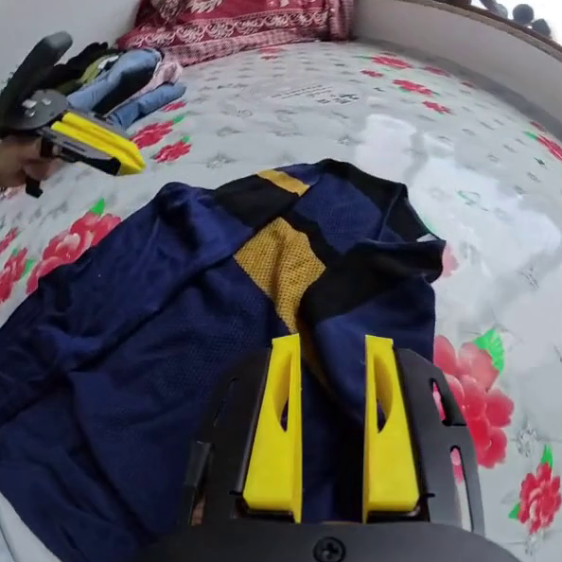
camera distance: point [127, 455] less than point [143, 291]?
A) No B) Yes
B) Yes
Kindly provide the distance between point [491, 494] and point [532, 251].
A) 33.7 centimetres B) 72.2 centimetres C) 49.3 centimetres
A) 33.7 centimetres
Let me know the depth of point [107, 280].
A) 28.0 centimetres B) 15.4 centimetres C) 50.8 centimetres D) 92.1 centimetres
A) 28.0 centimetres
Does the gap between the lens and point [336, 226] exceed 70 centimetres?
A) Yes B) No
B) No
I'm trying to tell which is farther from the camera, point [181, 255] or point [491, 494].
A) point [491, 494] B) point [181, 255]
B) point [181, 255]
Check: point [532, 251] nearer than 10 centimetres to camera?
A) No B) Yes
A) No
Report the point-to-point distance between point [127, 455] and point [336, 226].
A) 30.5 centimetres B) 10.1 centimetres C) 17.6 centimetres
A) 30.5 centimetres
